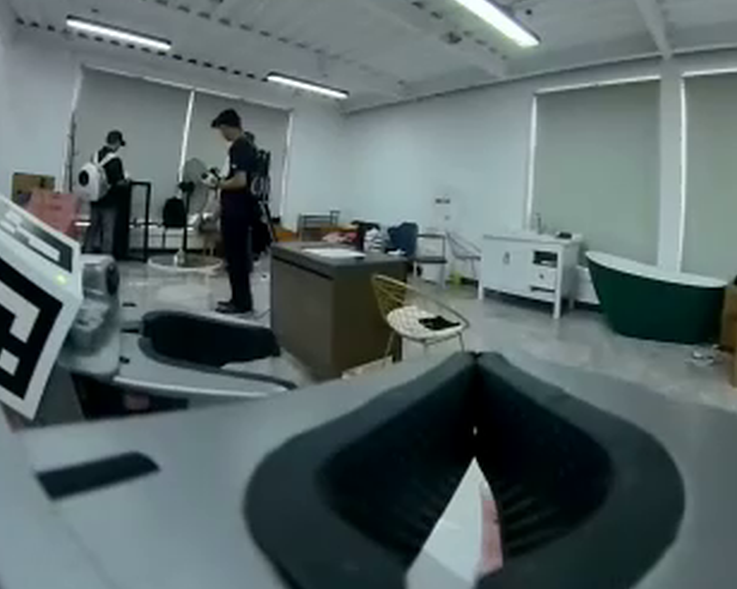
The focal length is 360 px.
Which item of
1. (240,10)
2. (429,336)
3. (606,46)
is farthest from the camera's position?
(240,10)

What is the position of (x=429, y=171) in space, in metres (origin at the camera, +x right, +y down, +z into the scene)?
(0.813, -1.717, 4.876)

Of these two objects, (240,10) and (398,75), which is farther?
(398,75)

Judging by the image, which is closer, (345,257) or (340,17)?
(345,257)

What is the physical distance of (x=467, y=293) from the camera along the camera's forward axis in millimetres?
4196

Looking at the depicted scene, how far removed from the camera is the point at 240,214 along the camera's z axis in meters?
3.062

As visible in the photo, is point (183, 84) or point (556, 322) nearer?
point (556, 322)

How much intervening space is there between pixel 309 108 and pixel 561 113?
416.1 centimetres

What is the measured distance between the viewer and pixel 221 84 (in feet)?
16.712

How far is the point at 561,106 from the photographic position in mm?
3229

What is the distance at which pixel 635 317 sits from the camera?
2498mm

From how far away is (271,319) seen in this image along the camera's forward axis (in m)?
2.548

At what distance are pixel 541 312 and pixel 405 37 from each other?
327.0 cm

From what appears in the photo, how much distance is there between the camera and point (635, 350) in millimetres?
2340

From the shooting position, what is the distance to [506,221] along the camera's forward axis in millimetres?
4068

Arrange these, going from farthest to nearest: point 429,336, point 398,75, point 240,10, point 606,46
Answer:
point 398,75, point 240,10, point 606,46, point 429,336

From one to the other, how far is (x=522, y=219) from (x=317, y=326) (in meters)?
2.918

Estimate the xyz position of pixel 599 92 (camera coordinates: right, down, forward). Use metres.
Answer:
(2.373, -2.061, 2.841)

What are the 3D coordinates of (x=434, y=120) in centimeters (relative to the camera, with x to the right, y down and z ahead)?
(84.5, -242.8, 467.0)

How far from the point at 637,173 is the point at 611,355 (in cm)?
189.9

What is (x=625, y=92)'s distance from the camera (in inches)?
103.04

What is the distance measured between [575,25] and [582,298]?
2792 mm

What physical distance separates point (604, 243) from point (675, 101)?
165.7 cm
